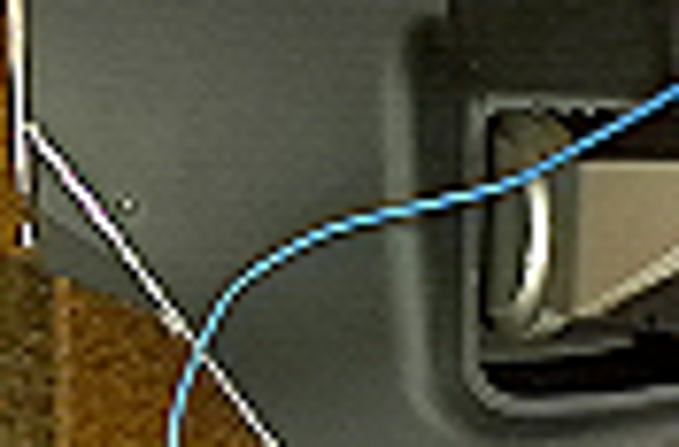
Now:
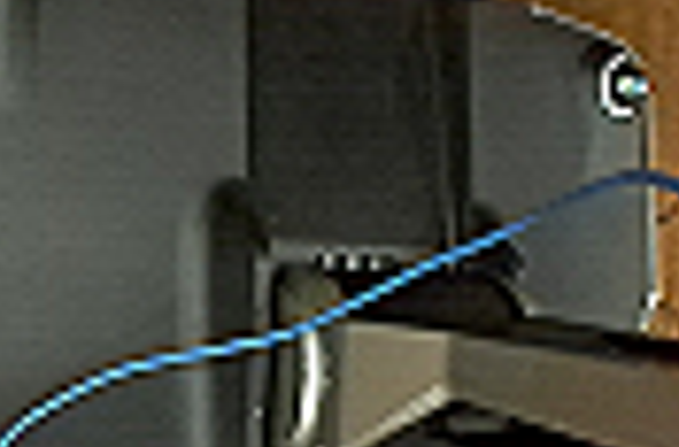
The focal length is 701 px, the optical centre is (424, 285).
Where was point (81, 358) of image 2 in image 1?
[288, 217]
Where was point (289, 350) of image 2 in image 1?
[506, 203]
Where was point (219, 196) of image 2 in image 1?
[420, 37]
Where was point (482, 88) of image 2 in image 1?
out of view
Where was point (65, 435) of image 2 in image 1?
[280, 297]
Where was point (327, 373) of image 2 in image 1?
[558, 225]
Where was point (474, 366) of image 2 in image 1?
out of view
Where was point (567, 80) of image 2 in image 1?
out of view
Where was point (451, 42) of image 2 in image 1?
out of view
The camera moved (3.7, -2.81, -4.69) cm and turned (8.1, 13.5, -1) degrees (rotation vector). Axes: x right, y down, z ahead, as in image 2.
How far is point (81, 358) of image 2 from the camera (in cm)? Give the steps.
Match in image 1: (288, 217)
Lens distortion: small
Corrected for the turn = (288, 217) rotated by (-8.1, -13.5, 1) degrees = (106, 311)
Parallax in y = 311 - 358 = -47 px
Pixels from centre = 311 - 285 = 26 px
Depth = (focal length · move down - pixels from centre · move ahead) / parallax = (701 · (-2.81) - 26 · (-4.69)) / (-47) = (-1969.81 - (-121.94)) / (-47) = -1847.87 / (-47) = 39.3 cm
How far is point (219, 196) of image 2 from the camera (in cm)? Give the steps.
Match in image 1: (420, 37)
Lens distortion: small
Corrected for the turn = (420, 37) rotated by (-8.1, -13.5, 1) degrees = (258, 137)
Parallax in y = 137 - 196 = -59 px
Pixels from centre = 137 - 285 = -148 px
Depth = (focal length · move down - pixels from centre · move ahead) / parallax = (701 · (-2.81) - (-148) · (-4.69)) / (-59) = (-1969.81 - 694.12) / (-59) = -2663.93 / (-59) = 45.2 cm
